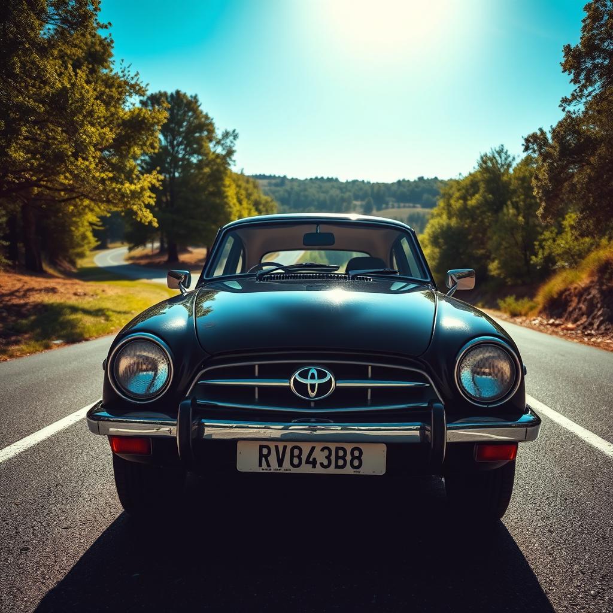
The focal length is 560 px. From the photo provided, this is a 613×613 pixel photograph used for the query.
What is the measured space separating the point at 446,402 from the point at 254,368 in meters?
0.82

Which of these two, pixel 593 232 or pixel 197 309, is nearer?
pixel 197 309

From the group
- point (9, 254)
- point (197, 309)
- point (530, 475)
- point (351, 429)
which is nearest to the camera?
point (351, 429)

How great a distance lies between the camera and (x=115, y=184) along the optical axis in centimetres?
1688

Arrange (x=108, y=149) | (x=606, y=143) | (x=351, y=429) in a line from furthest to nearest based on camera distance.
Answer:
(x=108, y=149), (x=606, y=143), (x=351, y=429)

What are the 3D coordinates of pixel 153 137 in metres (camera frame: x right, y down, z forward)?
(-5.27, -5.81, 19.41)

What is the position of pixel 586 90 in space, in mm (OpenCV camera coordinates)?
(7586, -5866, 15258)

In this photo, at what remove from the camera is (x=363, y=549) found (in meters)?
2.41

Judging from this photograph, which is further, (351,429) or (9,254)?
(9,254)

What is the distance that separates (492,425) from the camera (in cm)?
227

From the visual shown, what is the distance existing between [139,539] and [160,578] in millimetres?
390

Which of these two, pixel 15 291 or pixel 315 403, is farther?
pixel 15 291

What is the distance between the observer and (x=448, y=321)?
2.65m

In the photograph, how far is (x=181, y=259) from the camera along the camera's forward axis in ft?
175

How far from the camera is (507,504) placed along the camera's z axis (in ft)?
8.60

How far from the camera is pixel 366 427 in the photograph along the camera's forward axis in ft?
7.25

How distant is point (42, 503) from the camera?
9.43 feet

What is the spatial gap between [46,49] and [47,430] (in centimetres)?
1239

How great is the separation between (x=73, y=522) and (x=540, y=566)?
2.09 meters

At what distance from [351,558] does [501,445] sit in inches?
30.6

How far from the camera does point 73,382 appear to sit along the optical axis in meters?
6.29

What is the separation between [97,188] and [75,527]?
48.8 feet

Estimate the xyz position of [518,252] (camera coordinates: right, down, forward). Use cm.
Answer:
(1146, -290, 3048)
